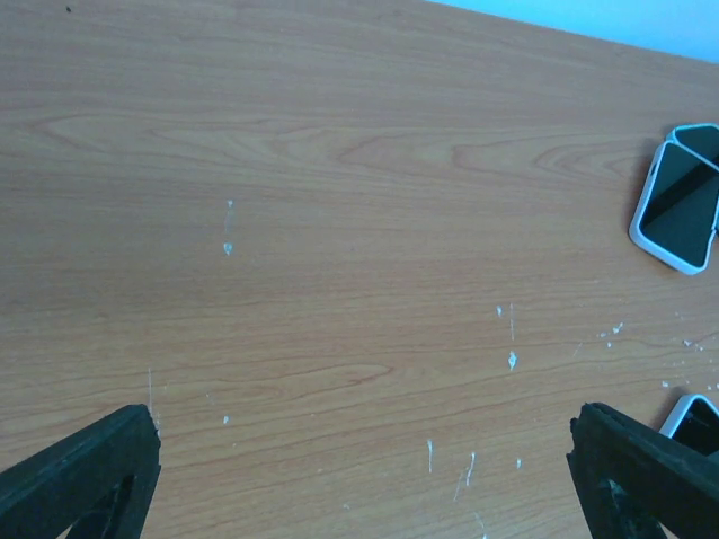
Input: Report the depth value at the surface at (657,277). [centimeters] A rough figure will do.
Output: 42 cm
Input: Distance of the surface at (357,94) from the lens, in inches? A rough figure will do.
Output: 15 in
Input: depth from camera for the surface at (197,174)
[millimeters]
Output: 304 mm
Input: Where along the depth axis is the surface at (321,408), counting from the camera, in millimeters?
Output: 271 mm
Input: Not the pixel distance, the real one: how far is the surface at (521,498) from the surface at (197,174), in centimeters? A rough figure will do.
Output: 31 cm
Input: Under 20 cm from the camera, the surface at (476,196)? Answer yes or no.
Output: no
